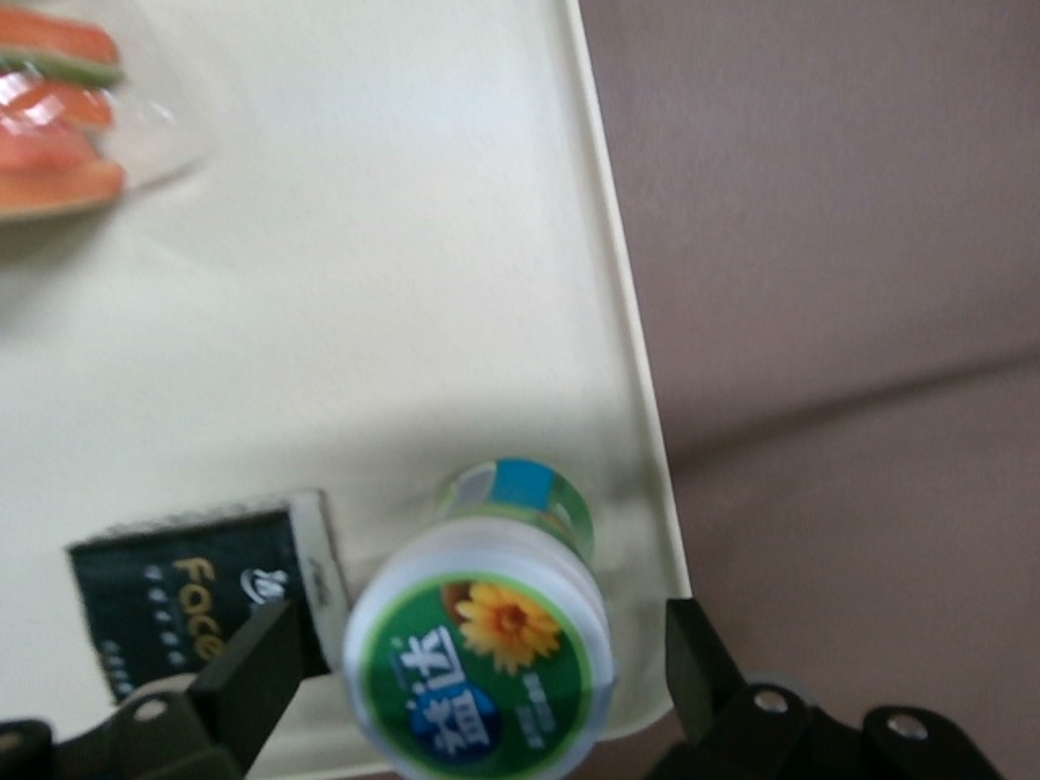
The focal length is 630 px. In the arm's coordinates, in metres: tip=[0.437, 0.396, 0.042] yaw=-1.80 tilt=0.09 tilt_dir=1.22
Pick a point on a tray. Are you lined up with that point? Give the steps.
Tray: at (377, 299)
Spot straight below the gripper: (487, 606)
Error right in the image ≈ -0.041 m
Error up in the image ≈ 0.077 m
Image right, in the arm's axes = (cos(yaw), sin(yaw)) = (cos(-1.80), sin(-1.80)) = (-0.227, -0.974)
Image up, in the arm's axes = (-sin(yaw), cos(yaw)) = (0.974, -0.227)
Move = error right × image right + error up × image up = -0.041 × (-0.227, -0.974) + 0.077 × (0.974, -0.227) = (0.084, 0.022) m
New position = tip + move = (0.437, 0.396) + (0.084, 0.022) = (0.521, 0.418) m
Distance to move = √(0.084² + 0.022²) = 0.087 m
Lined up (within 0.02 m)? 0.087 ≥ 0.02, so no
